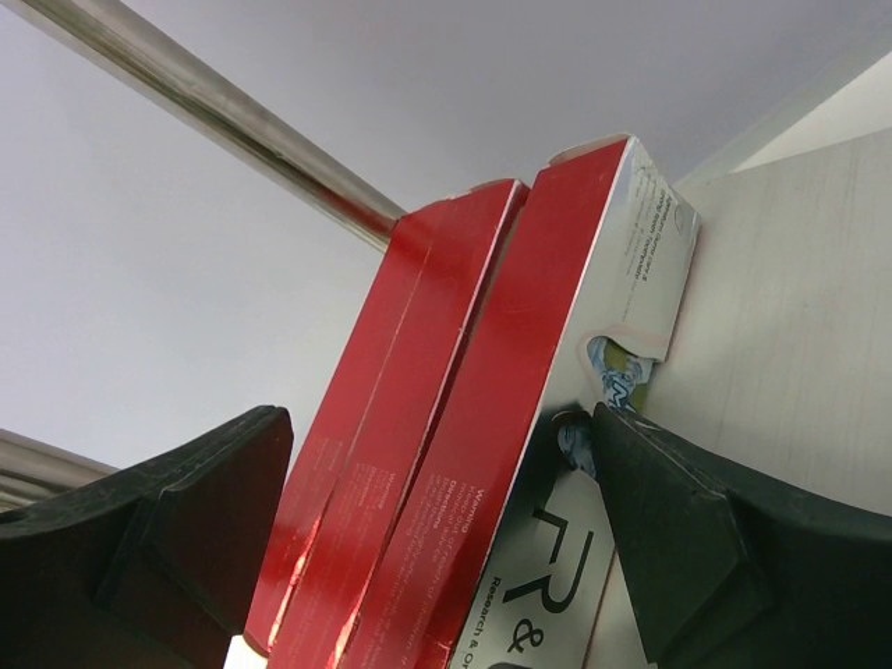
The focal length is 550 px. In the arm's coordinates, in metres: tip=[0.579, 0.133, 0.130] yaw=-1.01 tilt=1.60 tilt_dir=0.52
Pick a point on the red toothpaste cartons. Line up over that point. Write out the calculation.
Red toothpaste cartons: at (460, 418)
Spot straight below the gripper: (471, 422)
Error right in the picture ≈ -0.004 m
Error up in the picture ≈ 0.003 m
Picture right, in the arm's axes = (cos(yaw), sin(yaw)) = (cos(-1.01), sin(-1.01)) = (0.532, -0.847)
Picture up, in the arm's axes = (-sin(yaw), cos(yaw)) = (0.847, 0.532)
Move = error right × picture right + error up × picture up = -0.004 × (0.532, -0.847) + 0.003 × (0.847, 0.532) = (0.000, 0.005) m
Target = tip + move = (0.579, 0.133) + (0.000, 0.005) = (0.579, 0.138) m
Distance to move = √(0.000² + 0.005²) = 0.005 m
Already lined up (within 0.02 m)? 0.005 < 0.02, so yes
